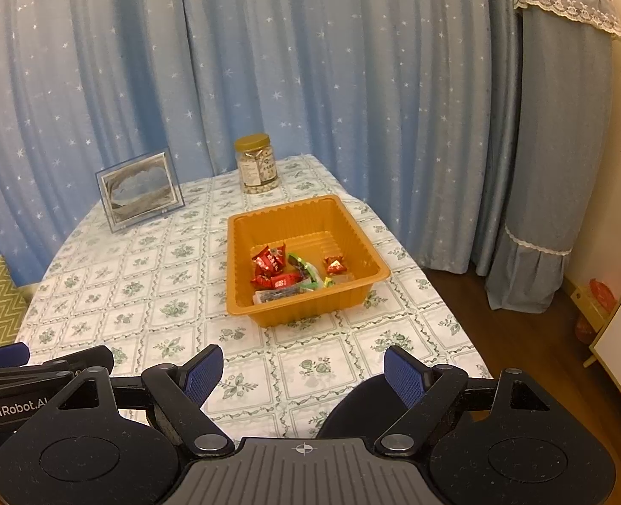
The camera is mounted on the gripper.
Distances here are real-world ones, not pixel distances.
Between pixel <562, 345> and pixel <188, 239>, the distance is 159.0 cm.
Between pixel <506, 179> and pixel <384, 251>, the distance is 102.3 cm.
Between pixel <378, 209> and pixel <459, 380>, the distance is 124.0 cm.
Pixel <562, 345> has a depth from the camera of 111.0 cm.
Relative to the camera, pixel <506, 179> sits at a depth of 118.6 cm.
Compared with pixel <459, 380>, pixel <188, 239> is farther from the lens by 58.5 cm.
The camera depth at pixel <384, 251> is 54.7 cm.
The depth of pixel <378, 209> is 127.9 cm.
